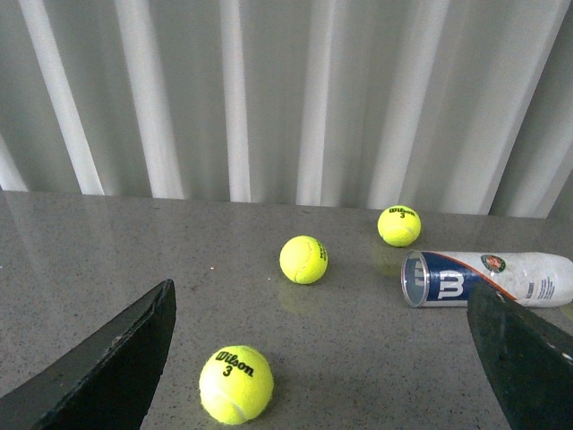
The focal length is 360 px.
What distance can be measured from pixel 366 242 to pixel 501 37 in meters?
0.383

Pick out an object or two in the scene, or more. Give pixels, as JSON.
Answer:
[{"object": "can", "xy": [488, 279]}]

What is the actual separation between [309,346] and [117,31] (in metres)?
0.545

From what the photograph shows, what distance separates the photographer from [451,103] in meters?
0.616

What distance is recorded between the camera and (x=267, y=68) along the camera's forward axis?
583 millimetres

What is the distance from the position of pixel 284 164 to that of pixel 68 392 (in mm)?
643

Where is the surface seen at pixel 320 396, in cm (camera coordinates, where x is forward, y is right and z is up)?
(36.0, 3.4, -17.8)

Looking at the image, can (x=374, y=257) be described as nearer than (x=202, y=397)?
No

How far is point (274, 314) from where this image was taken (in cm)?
45.3

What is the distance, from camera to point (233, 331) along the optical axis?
426 millimetres

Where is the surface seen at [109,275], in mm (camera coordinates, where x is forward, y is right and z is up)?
(498, -248, -77)

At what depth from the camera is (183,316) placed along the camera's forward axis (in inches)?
17.36

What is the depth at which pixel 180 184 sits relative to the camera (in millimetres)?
686

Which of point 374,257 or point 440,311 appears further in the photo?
point 374,257

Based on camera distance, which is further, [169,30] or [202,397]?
[169,30]

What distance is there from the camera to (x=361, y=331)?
1.434ft

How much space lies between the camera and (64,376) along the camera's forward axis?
6.4cm

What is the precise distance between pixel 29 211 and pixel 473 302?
0.736 metres
